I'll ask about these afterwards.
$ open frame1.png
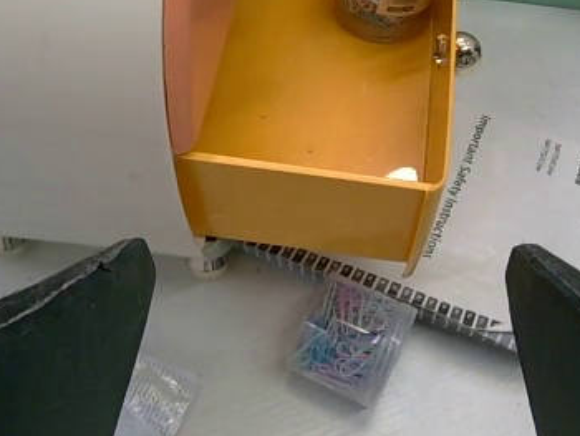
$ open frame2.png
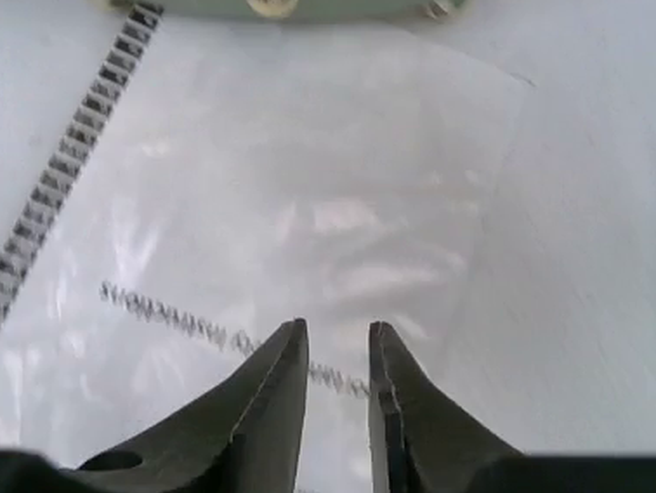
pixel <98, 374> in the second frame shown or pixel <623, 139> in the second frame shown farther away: Pixel <623, 139> in the second frame shown
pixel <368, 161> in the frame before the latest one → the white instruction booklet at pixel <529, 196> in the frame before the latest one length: 15.9 centimetres
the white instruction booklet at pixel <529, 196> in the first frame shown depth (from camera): 43.1 centimetres
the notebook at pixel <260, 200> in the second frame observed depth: 30.5 centimetres
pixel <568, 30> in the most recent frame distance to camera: 33.2 centimetres
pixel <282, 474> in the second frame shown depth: 10.1 centimetres
